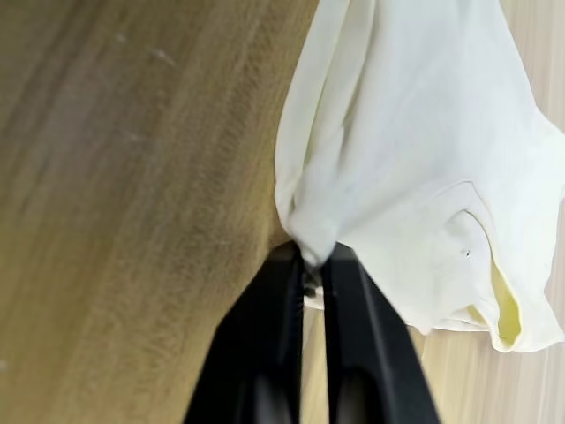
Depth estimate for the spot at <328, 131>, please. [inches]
4.0
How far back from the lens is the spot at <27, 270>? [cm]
7.3
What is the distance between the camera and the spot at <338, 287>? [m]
0.067
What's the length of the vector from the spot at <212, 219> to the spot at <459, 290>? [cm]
15.8
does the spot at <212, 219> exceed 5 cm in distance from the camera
Yep
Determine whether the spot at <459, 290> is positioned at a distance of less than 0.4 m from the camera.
Yep
